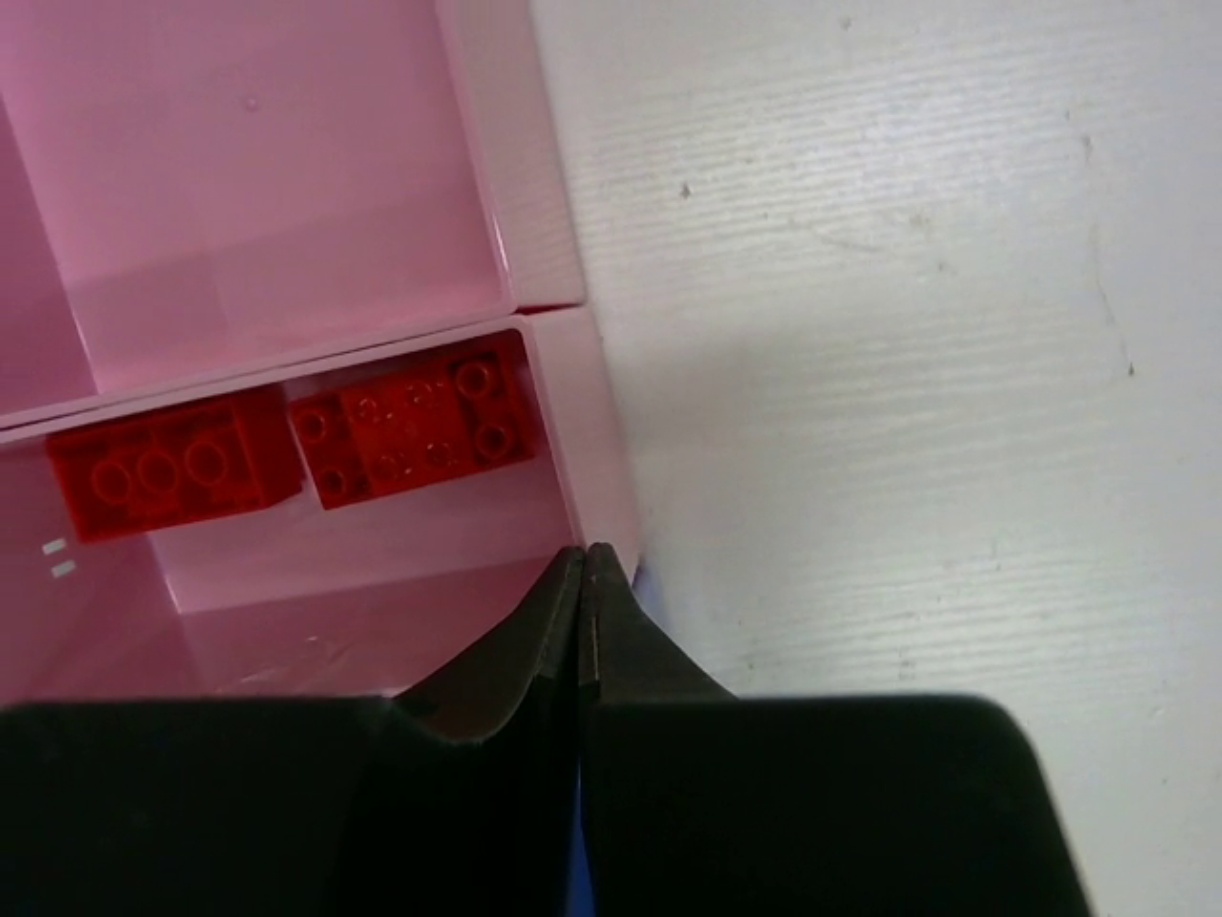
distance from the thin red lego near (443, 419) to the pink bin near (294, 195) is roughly 79 millimeters
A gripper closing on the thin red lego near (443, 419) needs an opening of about 31 millimeters.
